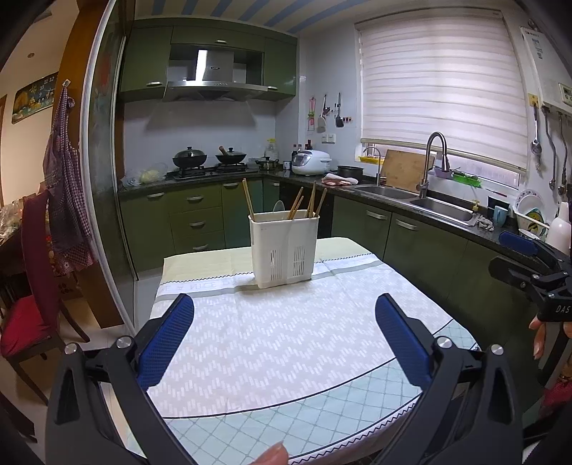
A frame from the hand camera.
The distance from the camera to the cloth at (330, 180) comes out to 135 centimetres.
The span of the white utensil holder at (282, 244) from edge to edge is 14 centimetres.
The camera is separated from the white utensil holder at (282, 244) by 46 centimetres.
